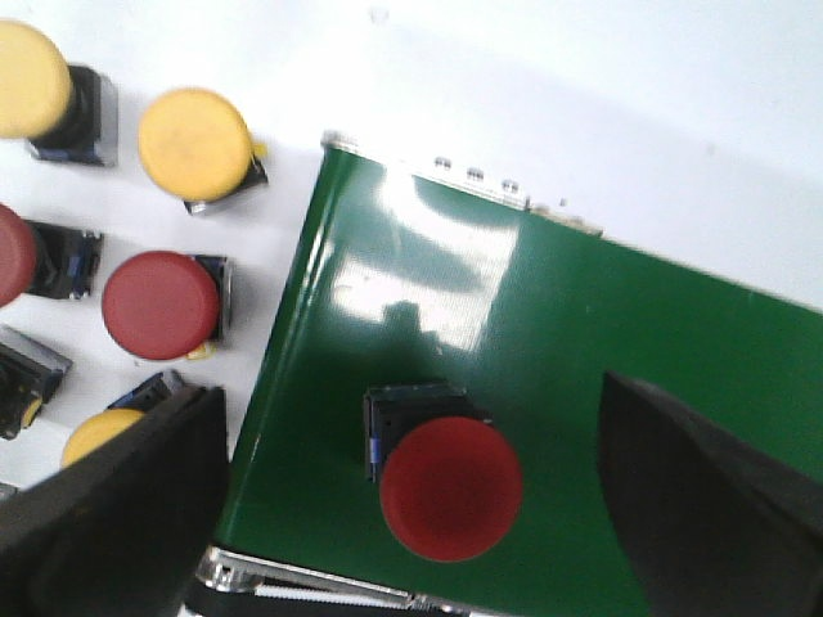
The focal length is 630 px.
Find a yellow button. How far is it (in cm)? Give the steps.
Location: (196, 140)
Edges: (139, 145), (251, 145)
Span in the image = 251 − 139 = 112 px
Physical span ≈ 3.7 cm
Distance = focal length × physical span / span in the image = 630 × 3.7 / 112 = 20.8 cm
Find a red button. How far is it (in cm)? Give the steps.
Location: (453, 478)
Edges: (451, 417), (451, 561)
Span in the image = 561 − 417 = 144 px
Physical span ≈ 3.5 cm
Distance = focal length × physical span / span in the image = 630 × 3.5 / 144 = 15.3 cm
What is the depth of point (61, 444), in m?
0.285
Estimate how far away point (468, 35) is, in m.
0.306
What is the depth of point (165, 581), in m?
0.088
